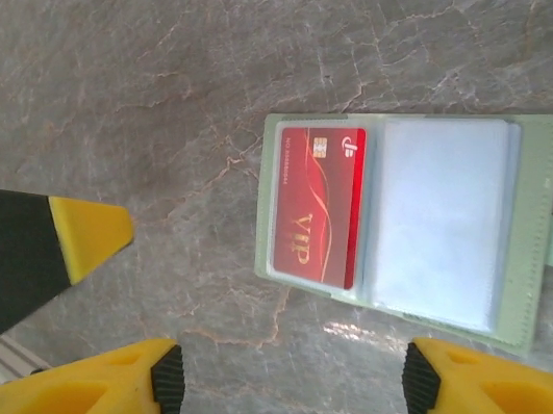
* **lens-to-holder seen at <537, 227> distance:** 166 millimeters.
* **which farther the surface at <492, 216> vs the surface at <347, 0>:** The surface at <347, 0>.
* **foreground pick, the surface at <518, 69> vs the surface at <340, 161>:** The surface at <518, 69>.
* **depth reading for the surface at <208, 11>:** 287 millimeters.
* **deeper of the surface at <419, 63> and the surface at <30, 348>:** The surface at <30, 348>.
